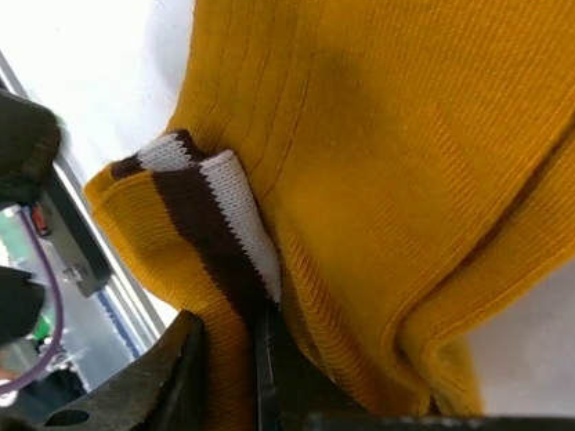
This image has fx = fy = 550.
pixel 154,209 depth estimate:
4.9 inches
camera depth of pixel 76,296:
16.5 inches
d(pixel 561,247, pixel 76,296):
16.0 inches
